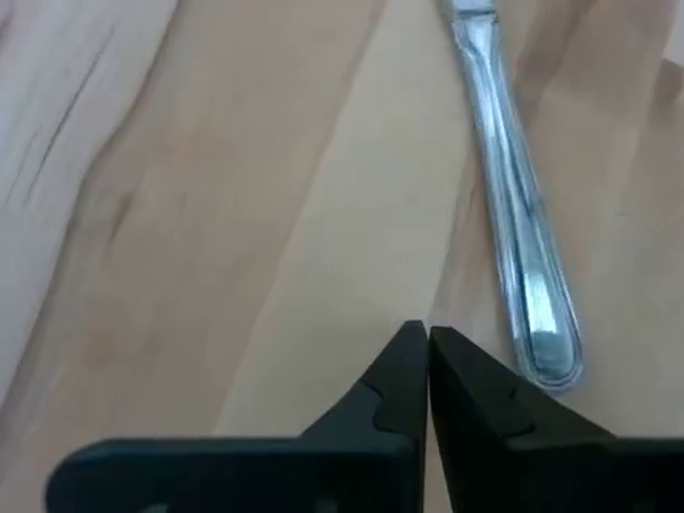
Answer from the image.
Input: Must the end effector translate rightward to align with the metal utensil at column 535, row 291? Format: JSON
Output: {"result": true}
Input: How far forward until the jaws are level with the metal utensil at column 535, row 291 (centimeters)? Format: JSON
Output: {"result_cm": 2.5}
